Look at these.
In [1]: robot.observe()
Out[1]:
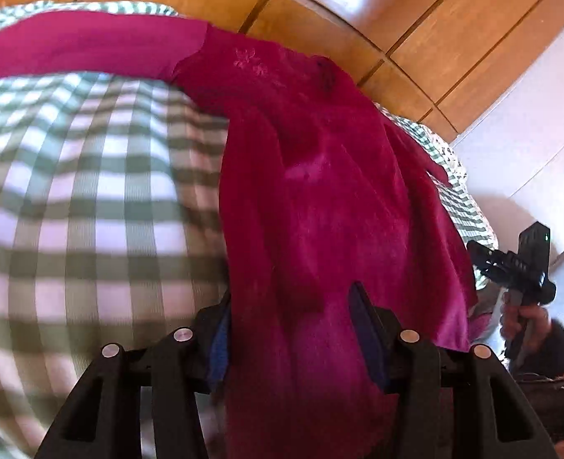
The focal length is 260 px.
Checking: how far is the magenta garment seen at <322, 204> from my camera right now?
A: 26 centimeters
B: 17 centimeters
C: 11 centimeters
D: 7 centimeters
B: 17 centimeters

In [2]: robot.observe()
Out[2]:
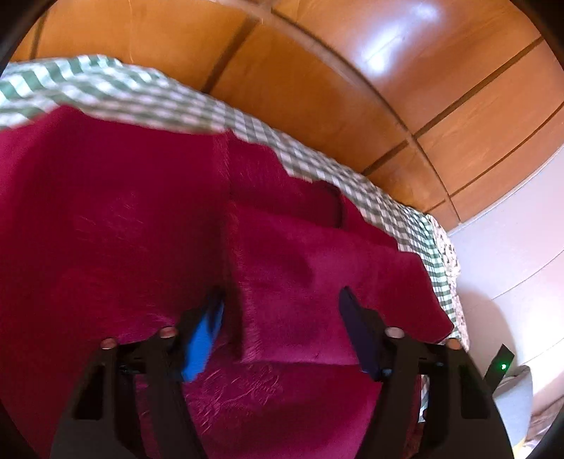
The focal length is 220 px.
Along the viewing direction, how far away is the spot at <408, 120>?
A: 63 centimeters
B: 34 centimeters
B: 34 centimeters

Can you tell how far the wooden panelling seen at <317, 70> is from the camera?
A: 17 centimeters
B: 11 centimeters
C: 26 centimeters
C: 26 centimeters

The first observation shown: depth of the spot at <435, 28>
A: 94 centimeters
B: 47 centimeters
B: 47 centimeters

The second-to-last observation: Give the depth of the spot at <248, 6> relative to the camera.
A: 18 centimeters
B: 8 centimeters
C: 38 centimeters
C: 38 centimeters

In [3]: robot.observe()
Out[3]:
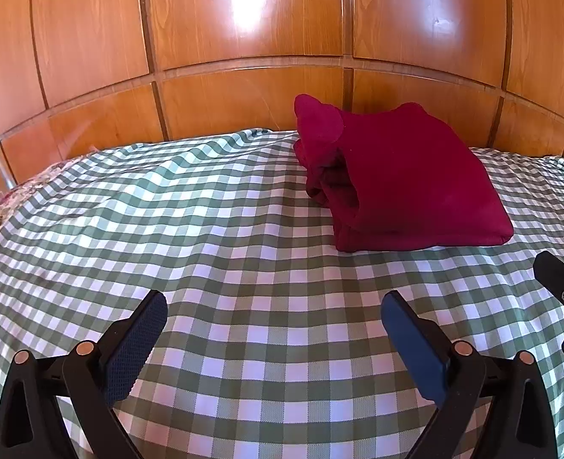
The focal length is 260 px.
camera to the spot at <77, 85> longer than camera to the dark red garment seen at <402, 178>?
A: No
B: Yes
B: Yes

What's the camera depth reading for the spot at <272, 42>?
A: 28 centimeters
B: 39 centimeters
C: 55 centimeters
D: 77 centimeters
B: 39 centimeters

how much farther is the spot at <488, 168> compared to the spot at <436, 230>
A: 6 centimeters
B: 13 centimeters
B: 13 centimeters

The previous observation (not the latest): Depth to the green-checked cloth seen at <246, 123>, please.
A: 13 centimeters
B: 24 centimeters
B: 24 centimeters

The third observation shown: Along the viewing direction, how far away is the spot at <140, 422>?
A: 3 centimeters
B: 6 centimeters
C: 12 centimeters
C: 12 centimeters

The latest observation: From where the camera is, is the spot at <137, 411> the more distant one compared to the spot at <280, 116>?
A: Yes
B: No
B: No

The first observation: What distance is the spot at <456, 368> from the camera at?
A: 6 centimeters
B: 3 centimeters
A: 6 centimeters

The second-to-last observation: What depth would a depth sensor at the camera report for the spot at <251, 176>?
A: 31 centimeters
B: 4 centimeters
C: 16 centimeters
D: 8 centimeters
C: 16 centimeters

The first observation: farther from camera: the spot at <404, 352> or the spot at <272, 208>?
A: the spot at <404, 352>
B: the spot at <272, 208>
B: the spot at <272, 208>

